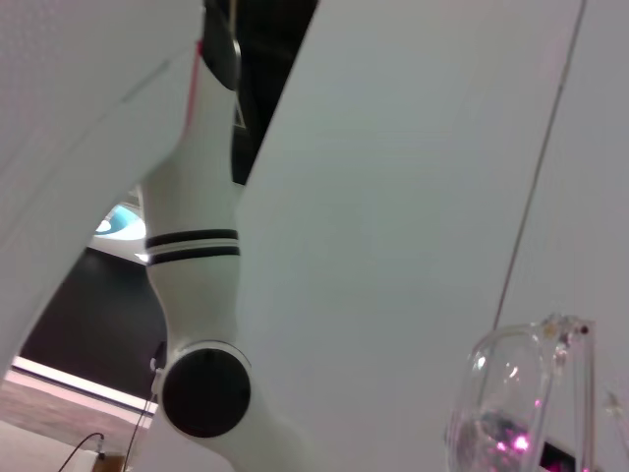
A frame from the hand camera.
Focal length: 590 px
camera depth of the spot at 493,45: 881 millimeters
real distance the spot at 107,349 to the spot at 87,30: 5467 millimeters
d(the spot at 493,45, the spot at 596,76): 151 millimeters
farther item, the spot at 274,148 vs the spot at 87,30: the spot at 274,148
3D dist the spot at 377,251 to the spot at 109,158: 556 millimeters
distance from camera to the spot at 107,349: 5287 millimeters
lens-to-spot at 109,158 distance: 281 millimeters
